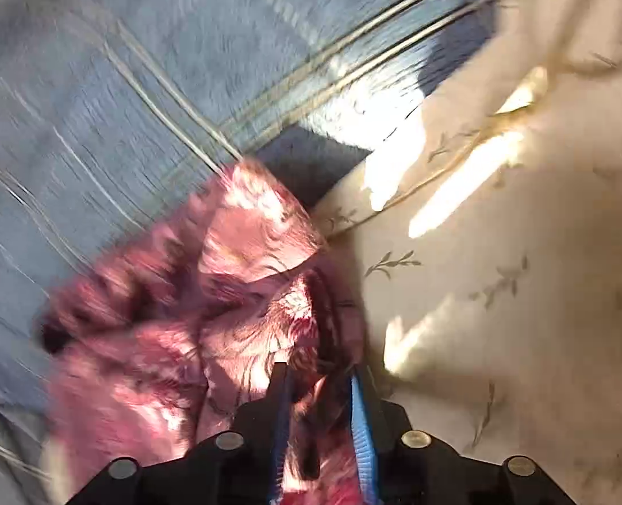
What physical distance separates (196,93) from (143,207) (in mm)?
80

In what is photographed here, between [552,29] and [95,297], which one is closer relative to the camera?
[552,29]

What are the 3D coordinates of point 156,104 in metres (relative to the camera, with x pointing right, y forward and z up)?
(-0.079, 0.158, 0.077)

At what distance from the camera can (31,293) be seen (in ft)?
0.844

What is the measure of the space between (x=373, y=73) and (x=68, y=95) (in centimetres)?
16.8

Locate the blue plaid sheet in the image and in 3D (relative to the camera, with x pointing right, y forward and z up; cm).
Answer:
[106, 59], at (-10.6, 14.2, 10.3)

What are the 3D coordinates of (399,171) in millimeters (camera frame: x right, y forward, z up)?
(38, 148, 36)

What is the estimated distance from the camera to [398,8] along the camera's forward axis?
11.8cm

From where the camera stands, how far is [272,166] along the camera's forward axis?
6.85 inches

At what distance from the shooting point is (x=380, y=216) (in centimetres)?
15.0

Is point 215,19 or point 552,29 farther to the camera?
point 215,19

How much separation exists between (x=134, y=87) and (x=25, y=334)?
325 mm

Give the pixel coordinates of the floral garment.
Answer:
[192, 301]

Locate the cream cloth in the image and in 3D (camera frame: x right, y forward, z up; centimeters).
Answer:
(595, 289), at (8.9, 8.4, -1.0)

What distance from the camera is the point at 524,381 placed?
0.297ft

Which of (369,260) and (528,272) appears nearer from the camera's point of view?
(528,272)

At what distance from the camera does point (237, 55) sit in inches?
5.53

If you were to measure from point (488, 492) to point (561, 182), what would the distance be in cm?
10.2

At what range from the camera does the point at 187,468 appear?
63 millimetres

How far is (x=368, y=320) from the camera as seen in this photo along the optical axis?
5.44 inches
